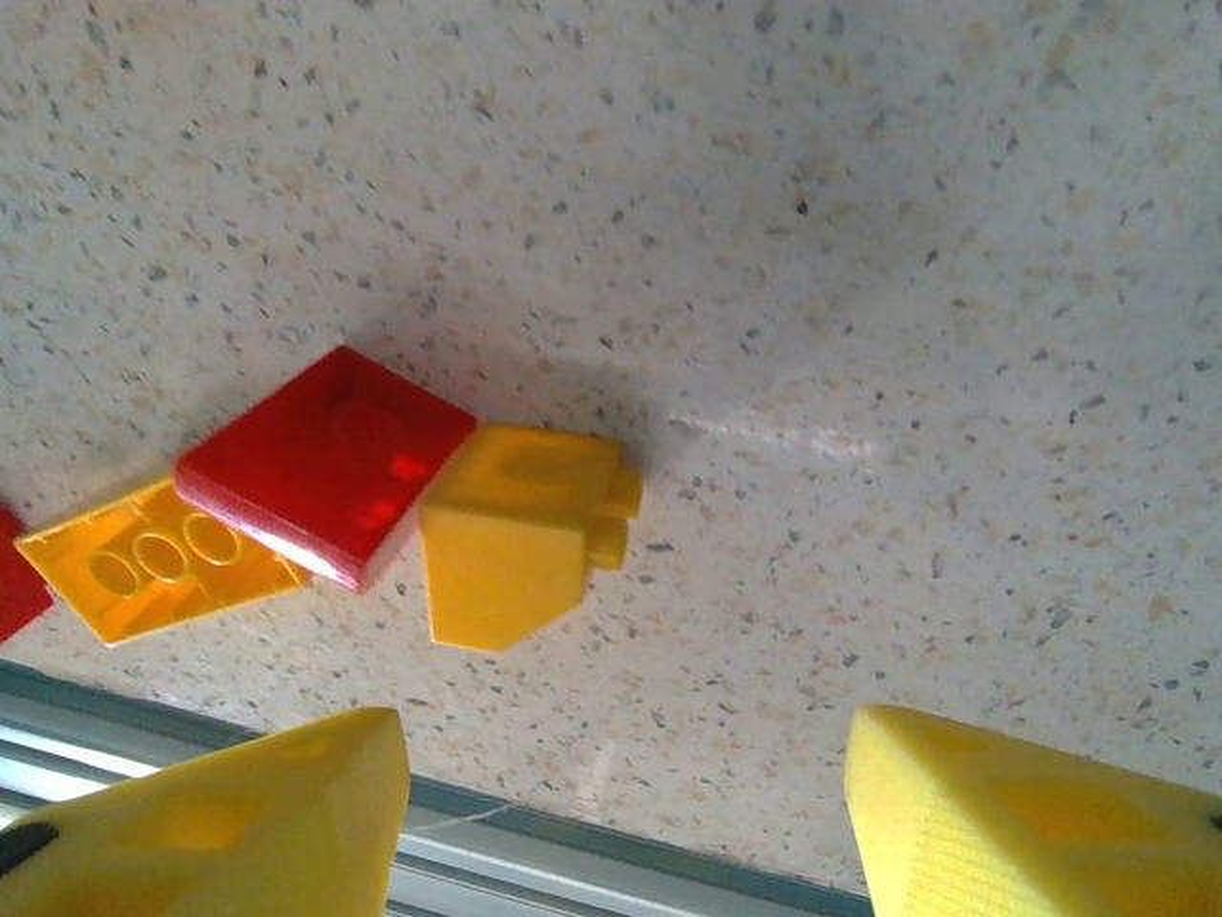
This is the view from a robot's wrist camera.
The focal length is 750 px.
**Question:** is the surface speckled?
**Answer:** yes, it is

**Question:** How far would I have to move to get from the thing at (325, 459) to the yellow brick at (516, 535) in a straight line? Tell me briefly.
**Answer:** Around 3.4cm.

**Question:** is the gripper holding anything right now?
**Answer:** no, its fingers are open and there's nothing between them.

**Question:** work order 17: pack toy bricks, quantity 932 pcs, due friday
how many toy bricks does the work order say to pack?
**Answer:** 932 pcs

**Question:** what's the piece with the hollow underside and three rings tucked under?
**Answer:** one end of it is tucked under a red block.

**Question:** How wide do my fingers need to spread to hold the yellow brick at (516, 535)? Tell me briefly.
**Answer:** I'd say 3.4cm.

